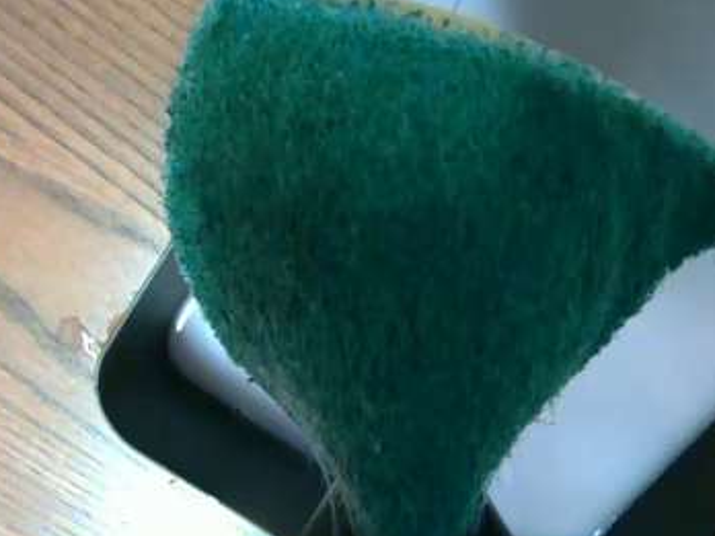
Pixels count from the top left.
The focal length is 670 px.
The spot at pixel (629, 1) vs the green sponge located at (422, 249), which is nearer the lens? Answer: green sponge located at (422, 249)
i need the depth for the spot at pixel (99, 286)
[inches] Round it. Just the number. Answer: 10
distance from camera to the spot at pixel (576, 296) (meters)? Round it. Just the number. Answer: 0.07
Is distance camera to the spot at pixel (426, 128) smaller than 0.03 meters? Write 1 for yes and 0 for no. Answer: 0
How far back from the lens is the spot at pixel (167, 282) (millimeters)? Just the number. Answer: 210
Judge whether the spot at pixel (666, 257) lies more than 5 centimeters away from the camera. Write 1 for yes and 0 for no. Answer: 1
